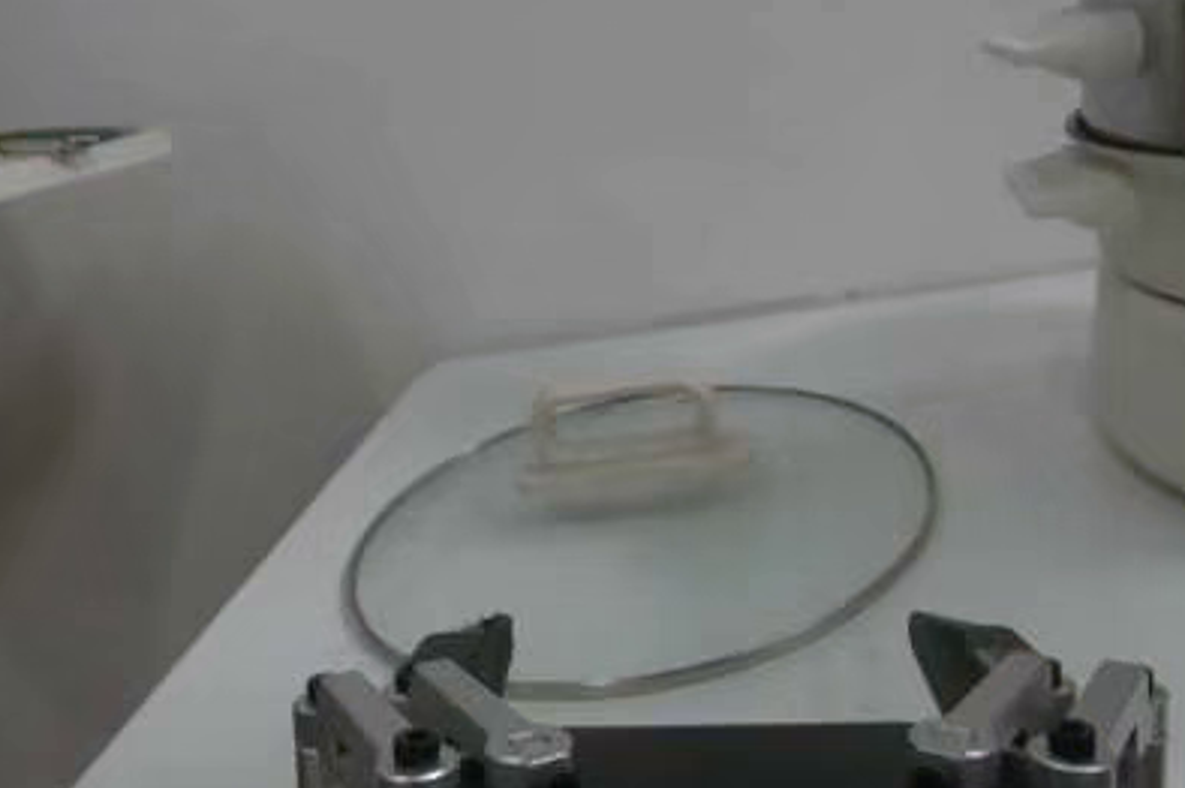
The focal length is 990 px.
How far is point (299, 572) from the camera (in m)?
0.496
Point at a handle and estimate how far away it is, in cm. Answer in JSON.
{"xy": [1084, 46], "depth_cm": 37.4}
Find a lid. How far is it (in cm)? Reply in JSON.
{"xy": [684, 524], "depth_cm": 47.2}
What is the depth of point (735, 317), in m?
0.776
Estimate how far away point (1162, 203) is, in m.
0.373
